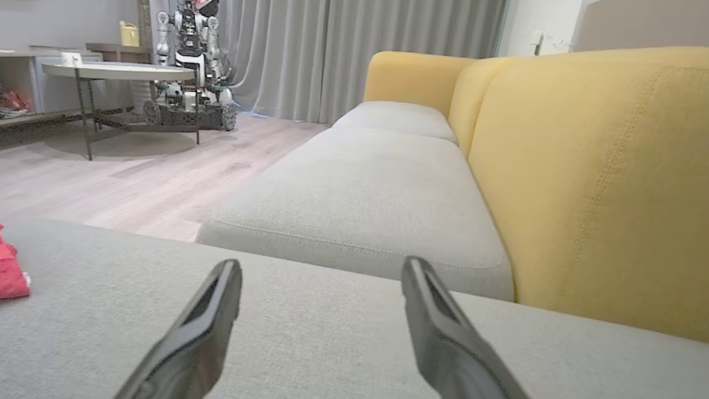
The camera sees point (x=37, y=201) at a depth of 56.1 in.
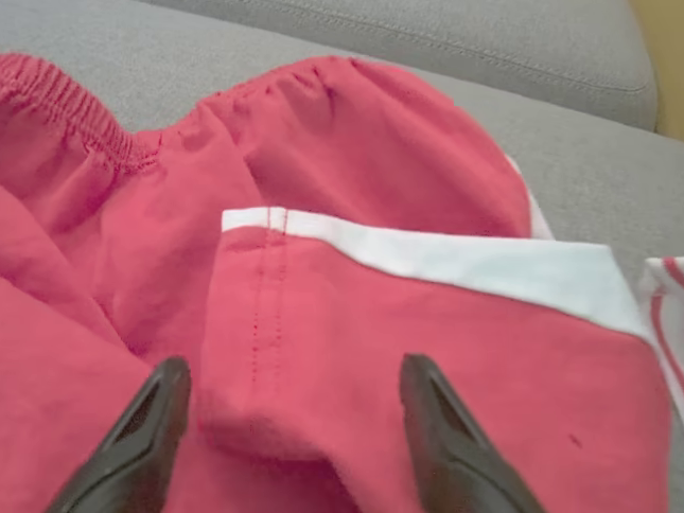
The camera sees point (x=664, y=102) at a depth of 21.6 in.
